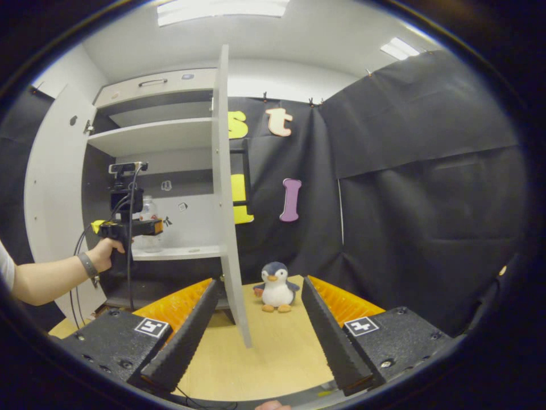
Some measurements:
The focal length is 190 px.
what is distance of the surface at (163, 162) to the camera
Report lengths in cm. 67.5 cm
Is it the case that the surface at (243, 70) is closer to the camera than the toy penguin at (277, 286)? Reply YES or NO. NO
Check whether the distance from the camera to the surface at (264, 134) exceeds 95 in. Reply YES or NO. NO
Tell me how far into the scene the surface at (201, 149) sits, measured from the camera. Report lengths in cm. 72.5 cm
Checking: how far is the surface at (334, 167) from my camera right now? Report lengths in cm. 116.3 cm
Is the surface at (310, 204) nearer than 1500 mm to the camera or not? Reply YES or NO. YES
